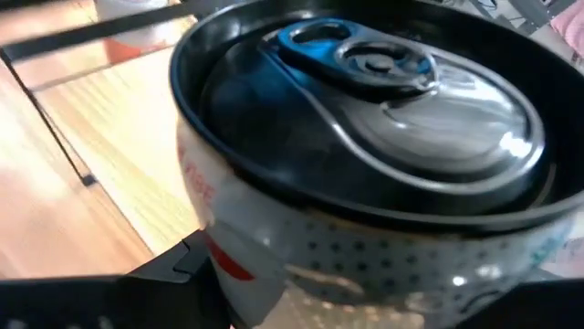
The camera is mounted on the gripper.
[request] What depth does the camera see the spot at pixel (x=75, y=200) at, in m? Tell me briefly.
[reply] In this image, the depth of the spot at pixel (x=75, y=200) is roughly 0.280 m.
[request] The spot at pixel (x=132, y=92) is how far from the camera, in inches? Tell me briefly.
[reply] The distance from the camera to the spot at pixel (x=132, y=92) is 7.5 in.
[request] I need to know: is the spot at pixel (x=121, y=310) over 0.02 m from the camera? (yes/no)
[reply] Yes
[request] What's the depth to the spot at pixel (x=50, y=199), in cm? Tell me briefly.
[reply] The camera sees the spot at pixel (x=50, y=199) at a depth of 27.3 cm.
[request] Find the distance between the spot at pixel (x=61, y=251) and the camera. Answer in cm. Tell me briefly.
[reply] Along the camera's viewing axis, the spot at pixel (x=61, y=251) is 26.1 cm out.
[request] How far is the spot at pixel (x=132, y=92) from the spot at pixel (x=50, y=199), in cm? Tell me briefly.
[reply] The spot at pixel (x=132, y=92) and the spot at pixel (x=50, y=199) are 16.8 cm apart.
